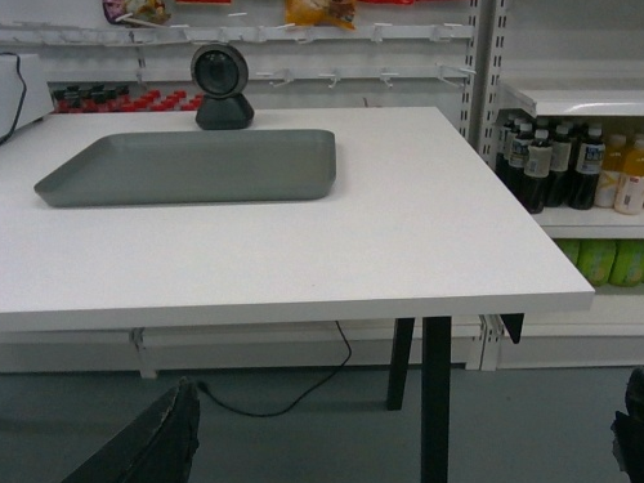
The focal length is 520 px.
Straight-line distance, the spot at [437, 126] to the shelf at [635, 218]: 0.70m.
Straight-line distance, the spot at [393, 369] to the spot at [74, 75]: 1.17m.
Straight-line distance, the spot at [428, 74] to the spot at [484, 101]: 0.19m.
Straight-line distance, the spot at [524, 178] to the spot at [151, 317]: 1.11m.
